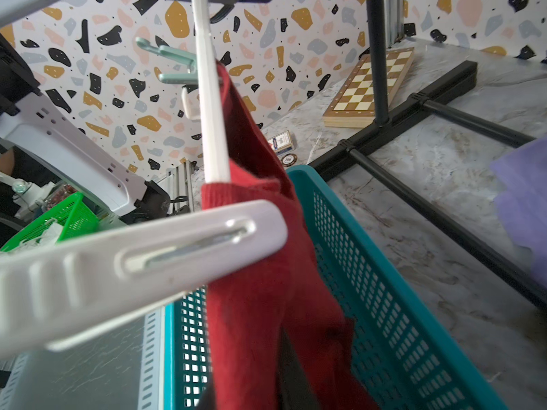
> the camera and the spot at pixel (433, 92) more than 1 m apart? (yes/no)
no
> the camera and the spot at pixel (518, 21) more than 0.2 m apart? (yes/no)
yes
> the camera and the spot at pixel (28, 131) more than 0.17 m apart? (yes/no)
yes
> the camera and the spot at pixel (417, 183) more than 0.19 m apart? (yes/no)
yes
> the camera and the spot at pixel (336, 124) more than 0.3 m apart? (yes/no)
yes
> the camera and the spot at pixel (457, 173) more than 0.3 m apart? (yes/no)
yes
